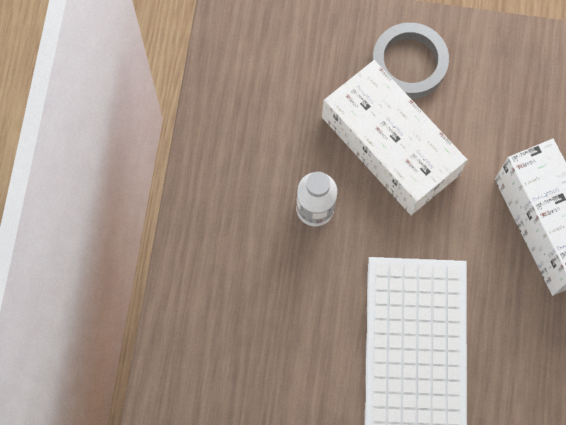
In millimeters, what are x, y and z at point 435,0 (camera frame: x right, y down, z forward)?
(314, -436, 2416)

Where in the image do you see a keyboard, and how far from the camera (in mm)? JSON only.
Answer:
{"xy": [416, 342], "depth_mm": 1526}

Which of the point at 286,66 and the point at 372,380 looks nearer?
the point at 372,380

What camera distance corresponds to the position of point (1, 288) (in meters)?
1.31

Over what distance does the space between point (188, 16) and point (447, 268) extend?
1.05 meters

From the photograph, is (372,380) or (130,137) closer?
(372,380)

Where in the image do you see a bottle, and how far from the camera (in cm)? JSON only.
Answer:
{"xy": [316, 198], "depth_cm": 149.3}

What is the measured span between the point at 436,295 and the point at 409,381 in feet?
0.39

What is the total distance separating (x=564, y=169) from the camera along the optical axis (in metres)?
1.51

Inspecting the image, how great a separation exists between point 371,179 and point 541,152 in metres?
0.23

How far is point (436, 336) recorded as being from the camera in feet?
5.02

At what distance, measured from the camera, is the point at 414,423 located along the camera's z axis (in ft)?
4.91

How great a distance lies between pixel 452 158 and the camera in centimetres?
154.1

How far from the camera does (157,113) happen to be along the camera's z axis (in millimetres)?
2258

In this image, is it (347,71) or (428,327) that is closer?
(428,327)

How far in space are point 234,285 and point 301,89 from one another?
0.29m

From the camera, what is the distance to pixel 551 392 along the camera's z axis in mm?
1524

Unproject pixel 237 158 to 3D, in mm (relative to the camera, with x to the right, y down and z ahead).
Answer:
(-62, -74, 1609)

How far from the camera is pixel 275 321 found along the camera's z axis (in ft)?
5.08
